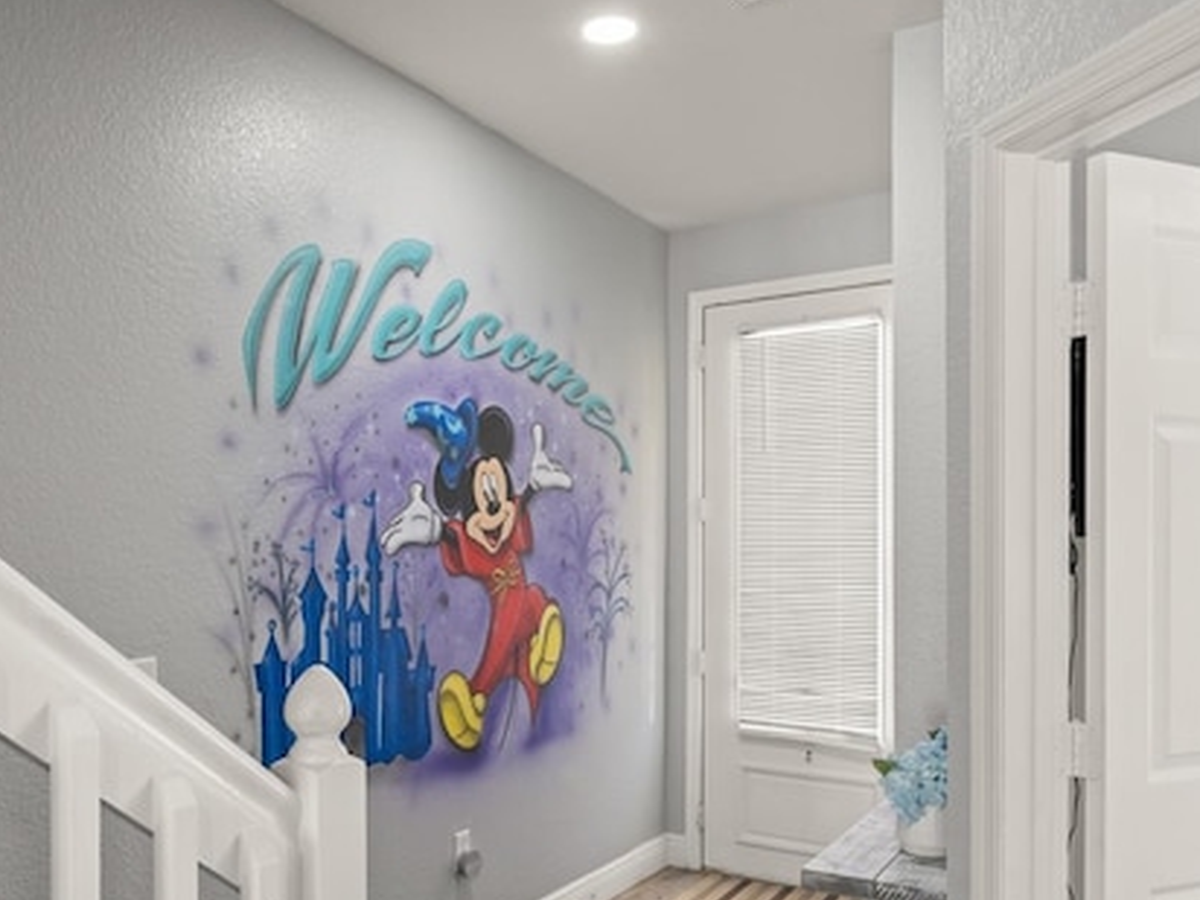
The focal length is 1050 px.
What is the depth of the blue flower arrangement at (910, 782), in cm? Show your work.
Edge pixels: (876, 771), (948, 736)
True span ~ 17.4 cm
Span in the image = sqrt((948 - 876)**2 + (771 - 736)**2) = 80 px
Depth = focal length * true span / span in the image = 1050 * 17.4 / 80 = 228.4 cm
